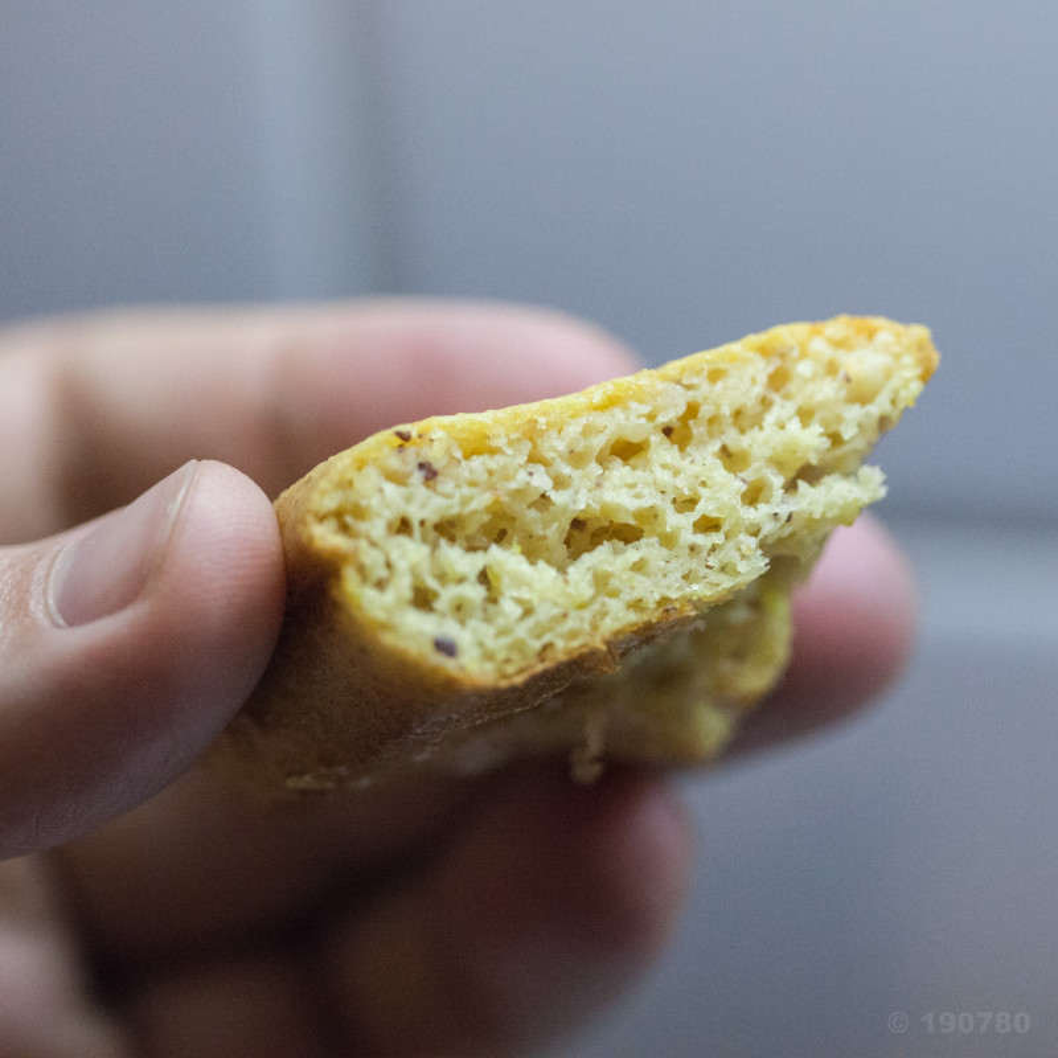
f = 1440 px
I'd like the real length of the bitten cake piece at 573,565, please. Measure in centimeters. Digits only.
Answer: 5.0
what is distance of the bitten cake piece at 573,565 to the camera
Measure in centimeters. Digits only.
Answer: 8.6
